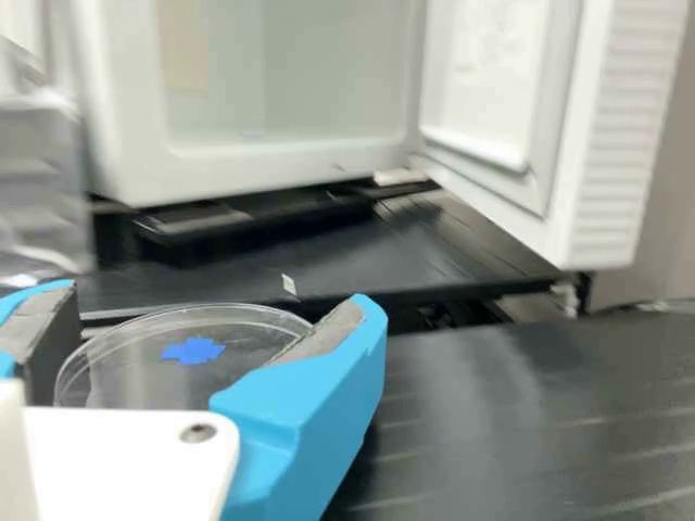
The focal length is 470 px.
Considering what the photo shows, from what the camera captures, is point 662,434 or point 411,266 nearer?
point 662,434

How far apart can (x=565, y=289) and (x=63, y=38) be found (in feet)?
1.299

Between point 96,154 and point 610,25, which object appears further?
point 96,154

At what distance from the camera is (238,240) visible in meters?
0.390

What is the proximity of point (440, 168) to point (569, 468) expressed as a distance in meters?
0.329

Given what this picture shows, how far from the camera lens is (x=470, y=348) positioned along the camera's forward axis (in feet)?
0.713

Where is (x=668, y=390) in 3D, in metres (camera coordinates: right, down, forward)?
(0.124, 0.051, 0.188)

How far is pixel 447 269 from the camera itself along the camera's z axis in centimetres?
32.7

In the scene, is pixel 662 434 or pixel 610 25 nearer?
pixel 662 434

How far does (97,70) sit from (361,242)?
0.717ft

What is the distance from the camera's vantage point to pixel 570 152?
0.227 metres

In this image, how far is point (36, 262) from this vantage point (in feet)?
1.022

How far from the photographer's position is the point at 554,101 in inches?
9.13

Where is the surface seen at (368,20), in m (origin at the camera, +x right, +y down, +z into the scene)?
(0.018, -0.253, 0.502)

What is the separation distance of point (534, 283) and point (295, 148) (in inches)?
9.18

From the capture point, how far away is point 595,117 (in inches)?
8.30

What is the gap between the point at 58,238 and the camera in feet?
1.027
